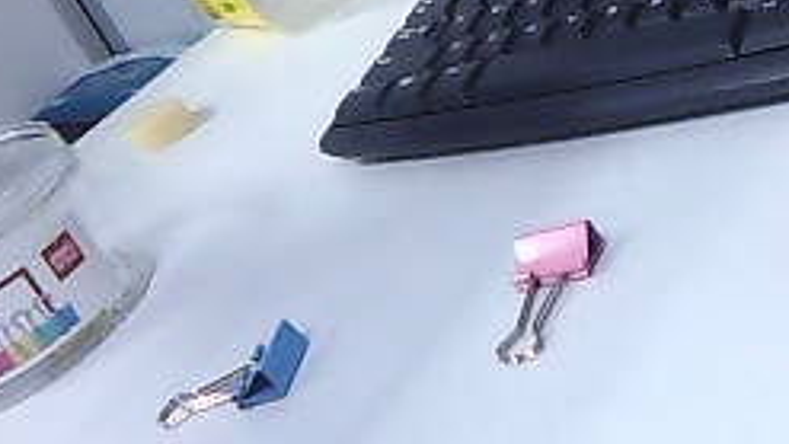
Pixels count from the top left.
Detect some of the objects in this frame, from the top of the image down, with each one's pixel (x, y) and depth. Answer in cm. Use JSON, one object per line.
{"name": "pink binder clip", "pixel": [547, 260], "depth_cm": 41.4}
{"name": "blue binder clip", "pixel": [269, 375], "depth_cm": 43.2}

